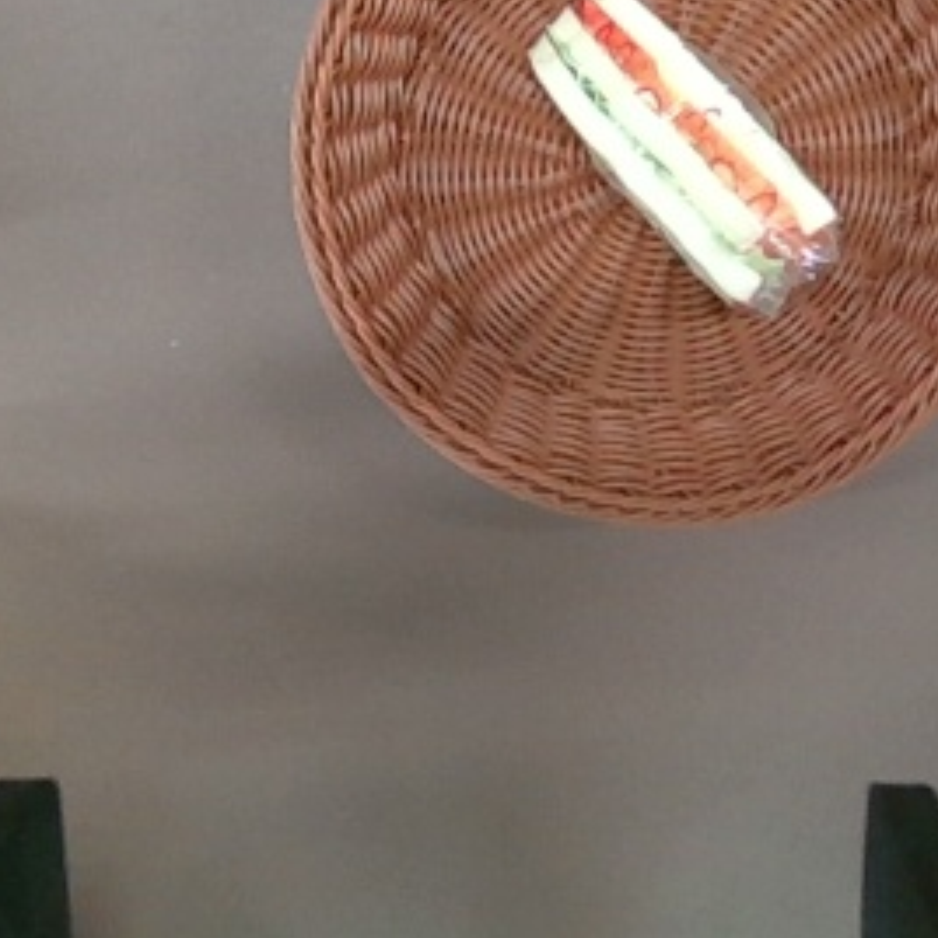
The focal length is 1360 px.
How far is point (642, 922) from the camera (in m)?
0.677
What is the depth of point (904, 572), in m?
0.624
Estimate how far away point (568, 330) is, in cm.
58.5
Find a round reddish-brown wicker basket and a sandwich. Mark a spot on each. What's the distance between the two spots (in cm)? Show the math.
Round reddish-brown wicker basket: pixel (463, 351), depth: about 58.0 cm
Sandwich: pixel (680, 141), depth: about 48.4 cm
Difference across the image: about 11.3 cm
Depth difference = 58.0 - 48.4 = 9.6 cm
Distance = sqrt(difference across the image^2 + depth difference^2) = sqrt(11.3^2 + 9.6^2) = 14.8 cm
